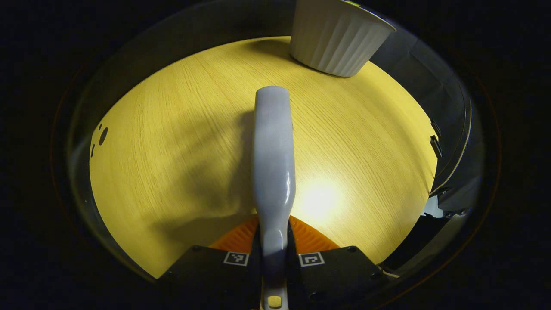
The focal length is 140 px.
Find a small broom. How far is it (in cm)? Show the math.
Pixel: (273, 163)
Edge pixels: (255, 198), (294, 197)
Apparent size = √((294 - 255)² + (198 - 197)²) = 39 px
Physical size ≈ 3.2 cm
Distance from the camera = focal length · physical size / apparent size = 140 · 3.2 / 39 = 11.5 cm
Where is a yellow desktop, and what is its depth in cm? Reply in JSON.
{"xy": [172, 128], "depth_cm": 17.6}
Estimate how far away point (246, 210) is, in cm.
15.8
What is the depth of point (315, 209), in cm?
16.8
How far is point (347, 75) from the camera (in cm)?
25.0
